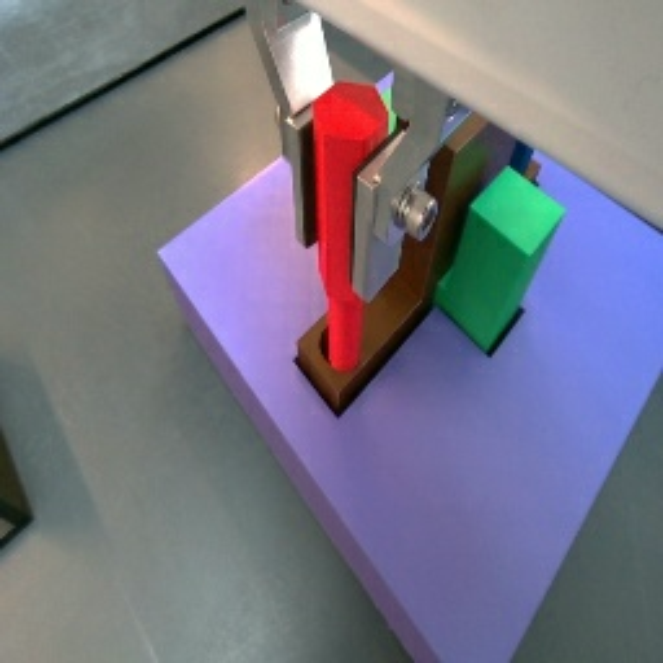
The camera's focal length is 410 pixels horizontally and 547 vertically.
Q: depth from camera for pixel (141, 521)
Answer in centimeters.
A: Roughly 22.6 centimeters.
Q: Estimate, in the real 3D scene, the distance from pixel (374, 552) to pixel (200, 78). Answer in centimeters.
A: Roughly 38.1 centimeters.
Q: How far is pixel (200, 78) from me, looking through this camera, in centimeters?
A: Roughly 40.5 centimeters.
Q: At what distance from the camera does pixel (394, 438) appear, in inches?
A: Roughly 7.4 inches.
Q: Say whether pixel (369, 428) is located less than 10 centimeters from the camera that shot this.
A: No.
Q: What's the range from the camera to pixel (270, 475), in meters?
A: Roughly 0.237 meters.
